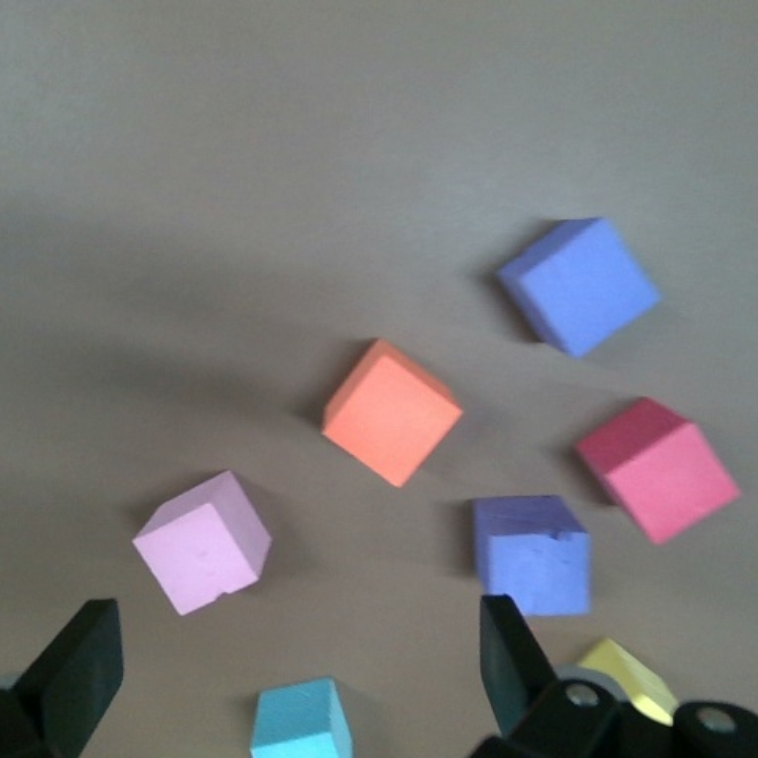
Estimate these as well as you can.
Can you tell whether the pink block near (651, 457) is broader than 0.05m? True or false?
true

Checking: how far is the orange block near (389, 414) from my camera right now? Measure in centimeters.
36.7cm

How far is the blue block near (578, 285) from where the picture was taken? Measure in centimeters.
35.0cm

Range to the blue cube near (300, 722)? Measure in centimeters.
43.9cm

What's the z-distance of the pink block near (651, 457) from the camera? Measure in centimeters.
37.3cm

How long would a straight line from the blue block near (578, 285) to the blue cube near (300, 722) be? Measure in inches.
14.0in

